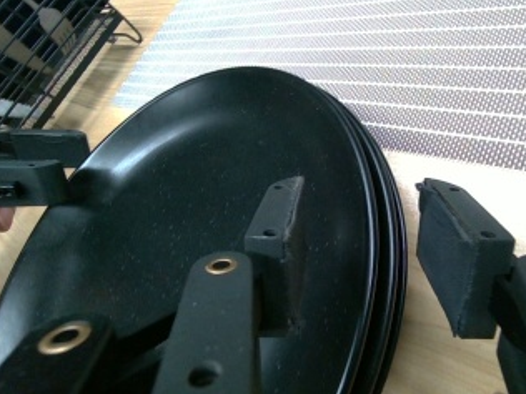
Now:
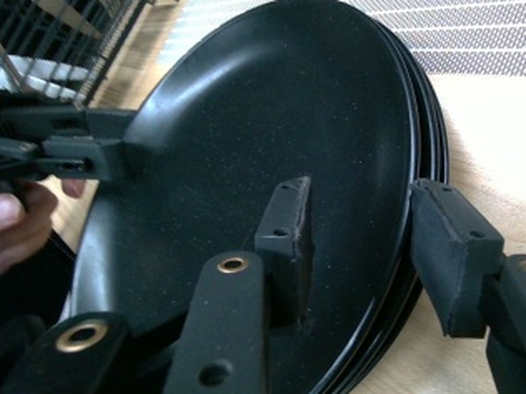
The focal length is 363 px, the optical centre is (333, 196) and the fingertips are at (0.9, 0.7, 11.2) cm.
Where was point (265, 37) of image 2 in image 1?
[224, 101]
